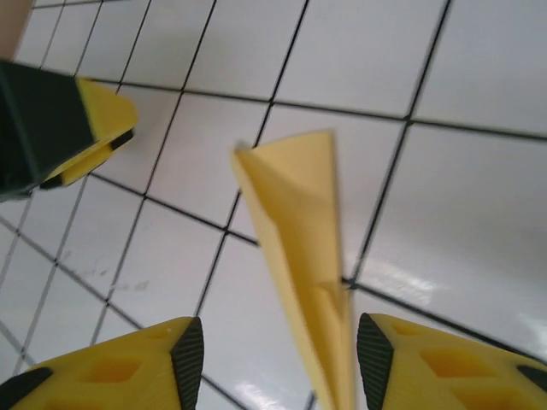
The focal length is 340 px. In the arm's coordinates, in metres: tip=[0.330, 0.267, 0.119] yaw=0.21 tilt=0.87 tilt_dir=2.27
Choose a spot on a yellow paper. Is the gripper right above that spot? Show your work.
Yellow paper: pixel (285, 175)
Where the gripper would land: (377, 316)
Gap right in the image ≈ -0.051 m
Gap up in the image ≈ 0.093 m
Image right, in the arm's axes = (cos(yaw), sin(yaw)) = (cos(0.21), sin(0.21)) = (0.978, 0.208)
Image up, in the arm's axes = (-sin(yaw), cos(yaw)) = (-0.208, 0.978)
Move = gap right * image right + gap up * image up = -0.051 * (0.978, 0.208) + 0.093 * (-0.208, 0.978) = (-0.069, 0.080) m
Target = tip + move = (0.330, 0.267) + (-0.069, 0.080) = (0.261, 0.347) m
Distance to move = sqrt((-0.069)^2 + 0.080^2) = 0.106 m
Lined up (within 0.02 m)? 0.106 >= 0.02, so no
